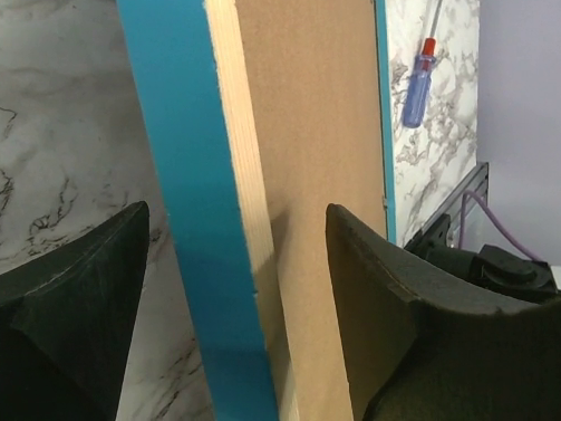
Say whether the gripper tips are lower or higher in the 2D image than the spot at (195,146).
The gripper tips are lower in the 2D image.
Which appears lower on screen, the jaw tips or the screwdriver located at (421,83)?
In the 2D image, the jaw tips appear lower than the screwdriver located at (421,83).
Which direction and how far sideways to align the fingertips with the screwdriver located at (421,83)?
That's 18.7 centimeters right.
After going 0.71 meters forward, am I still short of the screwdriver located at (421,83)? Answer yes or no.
no
